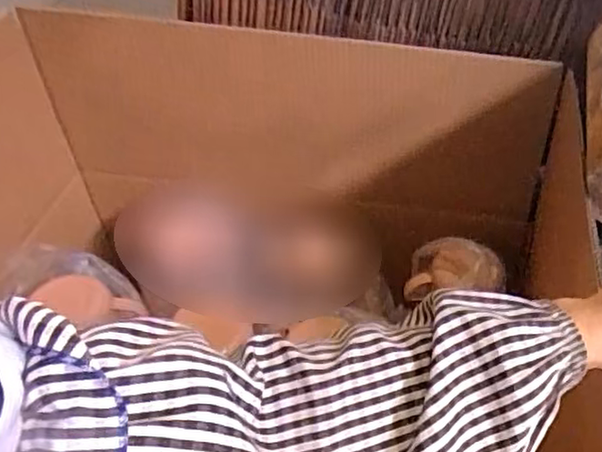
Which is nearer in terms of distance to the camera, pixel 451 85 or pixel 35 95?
pixel 451 85

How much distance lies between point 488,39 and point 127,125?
20.39 inches

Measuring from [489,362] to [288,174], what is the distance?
652mm

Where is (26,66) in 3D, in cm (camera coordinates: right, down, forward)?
(-35.9, -21.3, 95.9)

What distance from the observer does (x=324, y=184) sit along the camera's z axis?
0.960 metres

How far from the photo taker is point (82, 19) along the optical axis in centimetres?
87.8

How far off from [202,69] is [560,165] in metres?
0.477

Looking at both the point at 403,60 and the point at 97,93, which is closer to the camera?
the point at 403,60

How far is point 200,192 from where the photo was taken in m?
1.018

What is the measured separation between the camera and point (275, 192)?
99.5cm

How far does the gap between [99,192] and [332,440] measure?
0.783 m

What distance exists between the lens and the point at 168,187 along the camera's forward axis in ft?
3.355

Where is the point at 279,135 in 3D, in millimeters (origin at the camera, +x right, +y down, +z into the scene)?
(-25, -126, 923)

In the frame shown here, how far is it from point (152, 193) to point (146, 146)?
0.257 feet

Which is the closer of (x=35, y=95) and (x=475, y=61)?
(x=475, y=61)

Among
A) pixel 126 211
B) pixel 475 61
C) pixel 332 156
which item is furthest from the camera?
pixel 126 211

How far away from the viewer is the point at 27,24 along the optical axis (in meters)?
0.917

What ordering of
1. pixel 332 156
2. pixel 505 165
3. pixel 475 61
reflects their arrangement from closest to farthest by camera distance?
pixel 475 61, pixel 505 165, pixel 332 156

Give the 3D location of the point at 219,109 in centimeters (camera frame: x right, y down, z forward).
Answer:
(-10.5, -15.8, 91.7)

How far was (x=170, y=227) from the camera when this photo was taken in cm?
106.0

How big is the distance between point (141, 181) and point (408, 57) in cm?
46.4

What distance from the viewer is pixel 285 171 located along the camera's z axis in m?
0.964

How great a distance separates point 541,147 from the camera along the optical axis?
0.797 metres
